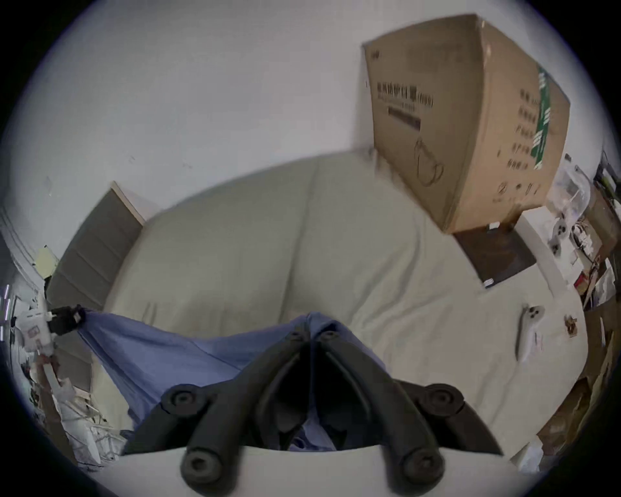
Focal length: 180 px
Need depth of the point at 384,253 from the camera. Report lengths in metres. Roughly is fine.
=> 0.39 m
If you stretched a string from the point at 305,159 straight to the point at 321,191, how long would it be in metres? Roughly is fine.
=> 0.30 m
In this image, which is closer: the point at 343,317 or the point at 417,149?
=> The point at 343,317
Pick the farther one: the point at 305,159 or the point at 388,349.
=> The point at 305,159
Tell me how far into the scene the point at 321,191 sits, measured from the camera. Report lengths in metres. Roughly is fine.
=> 0.59 m
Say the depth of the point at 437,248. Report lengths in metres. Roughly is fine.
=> 0.37 m
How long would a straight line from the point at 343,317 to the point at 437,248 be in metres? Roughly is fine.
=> 0.27 m
